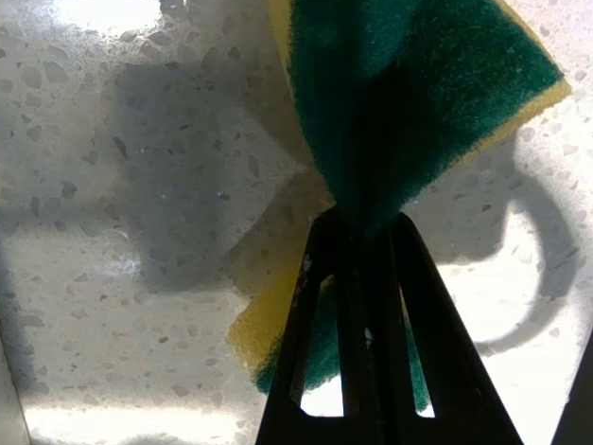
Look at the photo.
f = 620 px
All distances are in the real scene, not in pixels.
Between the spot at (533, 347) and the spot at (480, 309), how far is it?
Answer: 2.3 cm.
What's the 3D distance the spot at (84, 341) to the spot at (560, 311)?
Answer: 12.1 cm.
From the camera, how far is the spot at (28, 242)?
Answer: 13.5 cm.
